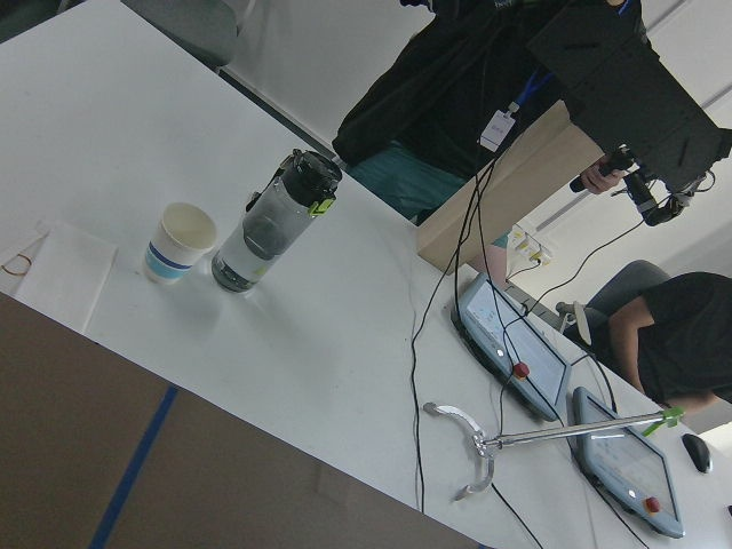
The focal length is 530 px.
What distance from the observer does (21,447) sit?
0.395m

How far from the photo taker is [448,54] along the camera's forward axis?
3.804 ft

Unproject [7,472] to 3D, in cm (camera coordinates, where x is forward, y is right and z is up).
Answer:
(38.1, -25.9, -14.1)

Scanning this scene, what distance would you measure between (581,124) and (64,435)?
34.17 inches

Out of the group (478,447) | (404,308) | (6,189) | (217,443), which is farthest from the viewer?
(404,308)

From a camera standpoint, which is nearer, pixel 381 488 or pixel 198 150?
pixel 381 488

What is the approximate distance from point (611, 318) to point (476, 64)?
111.3 cm

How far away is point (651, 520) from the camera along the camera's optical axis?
105.3 cm

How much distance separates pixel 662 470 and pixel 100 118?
1325 mm

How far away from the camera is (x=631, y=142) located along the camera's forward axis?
91.2 centimetres

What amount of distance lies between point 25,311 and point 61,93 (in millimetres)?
453

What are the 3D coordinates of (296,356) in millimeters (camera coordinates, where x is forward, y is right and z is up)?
(763, -100, -113)

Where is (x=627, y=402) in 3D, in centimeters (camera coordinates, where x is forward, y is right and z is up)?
(134.3, 65.9, -31.5)

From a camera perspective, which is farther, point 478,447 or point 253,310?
point 478,447

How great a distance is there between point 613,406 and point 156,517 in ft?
3.745

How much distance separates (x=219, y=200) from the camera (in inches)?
33.17

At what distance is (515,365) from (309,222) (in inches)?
22.36

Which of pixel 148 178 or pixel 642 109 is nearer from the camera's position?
pixel 148 178

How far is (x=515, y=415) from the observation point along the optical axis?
3.331ft

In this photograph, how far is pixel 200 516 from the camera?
446 millimetres

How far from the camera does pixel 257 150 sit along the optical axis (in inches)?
38.68

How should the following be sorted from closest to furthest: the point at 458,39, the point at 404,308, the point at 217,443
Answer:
the point at 217,443, the point at 404,308, the point at 458,39

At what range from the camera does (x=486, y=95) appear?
46.91 inches
